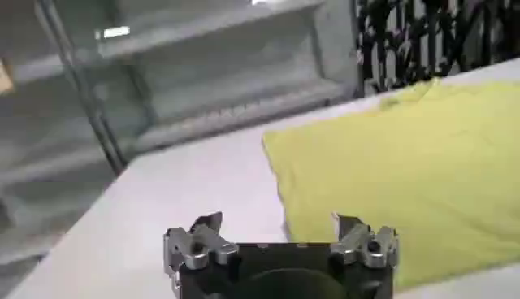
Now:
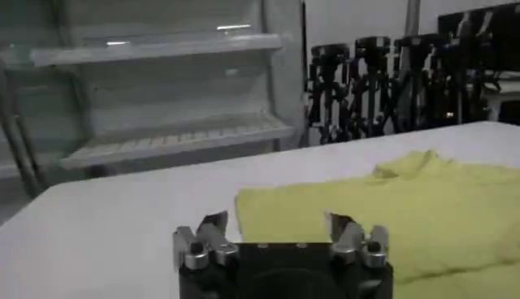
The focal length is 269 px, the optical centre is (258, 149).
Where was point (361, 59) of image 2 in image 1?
[418, 0]
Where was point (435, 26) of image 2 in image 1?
out of view
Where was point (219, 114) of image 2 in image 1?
[268, 83]
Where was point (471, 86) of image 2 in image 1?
out of view
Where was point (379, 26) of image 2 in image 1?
out of view
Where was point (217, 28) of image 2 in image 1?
out of view
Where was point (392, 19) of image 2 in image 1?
out of view
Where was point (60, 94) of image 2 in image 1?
[125, 84]
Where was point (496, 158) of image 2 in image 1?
out of view
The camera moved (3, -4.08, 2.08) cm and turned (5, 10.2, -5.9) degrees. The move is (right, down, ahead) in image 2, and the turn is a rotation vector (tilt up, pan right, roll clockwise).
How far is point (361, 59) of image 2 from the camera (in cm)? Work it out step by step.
Match in image 1: (418, 0)
Lens distortion: small
With the camera's turn undone = (418, 0) rotated by (-5, -10.2, 5.9) degrees = (365, 53)
Parallax in y = 53 - 59 = -6 px, too small to triangulate
Estimated depth ≈ 133.6 cm
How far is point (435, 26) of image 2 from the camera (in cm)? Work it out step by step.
Match in image 1: out of view, so can't triangulate
Estimated depth ≈ 177.8 cm
